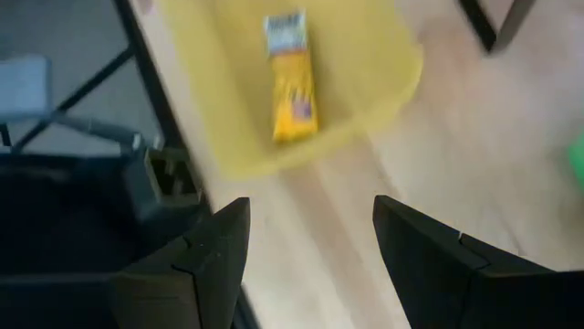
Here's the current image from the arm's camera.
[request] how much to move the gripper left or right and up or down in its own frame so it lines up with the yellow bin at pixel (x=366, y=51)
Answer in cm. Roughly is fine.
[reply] 4 to the right, 6 up
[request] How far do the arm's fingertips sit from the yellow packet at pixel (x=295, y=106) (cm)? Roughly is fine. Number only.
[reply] 13
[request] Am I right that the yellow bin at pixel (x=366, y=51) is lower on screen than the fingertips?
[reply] no
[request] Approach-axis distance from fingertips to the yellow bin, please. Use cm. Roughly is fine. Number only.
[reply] 13
